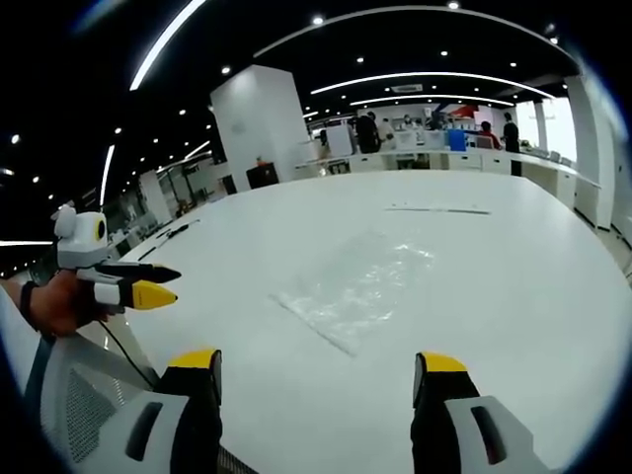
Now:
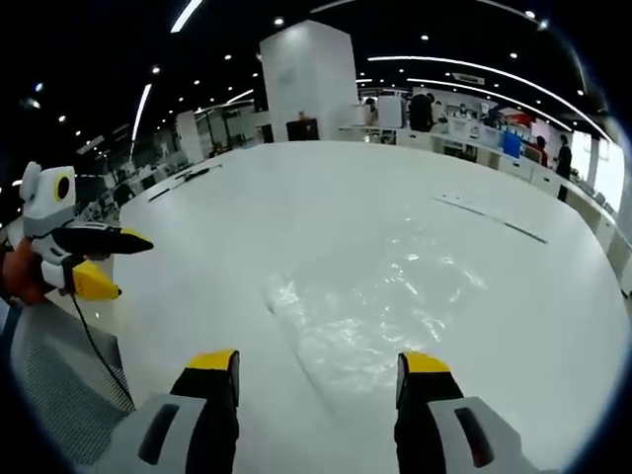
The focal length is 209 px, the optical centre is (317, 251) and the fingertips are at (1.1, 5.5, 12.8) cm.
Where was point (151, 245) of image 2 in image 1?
[179, 274]
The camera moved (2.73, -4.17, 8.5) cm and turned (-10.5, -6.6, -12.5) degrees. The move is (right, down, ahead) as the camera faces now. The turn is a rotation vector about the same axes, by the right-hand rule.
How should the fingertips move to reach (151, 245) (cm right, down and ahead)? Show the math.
Match in image 1: (179, 274)
Lens distortion: too large to triangulate
Depth: about 19.6 cm
Right of the camera: about -20.2 cm
Down from the camera: about -0.8 cm
From the fingertips = (right, down, depth) - fingertips = (-20.2, -0.8, 19.6) - (1.1, 5.5, 12.8) = (-21.3, -6.3, 6.8) cm
If I closed now, would that point be between the fingertips? no
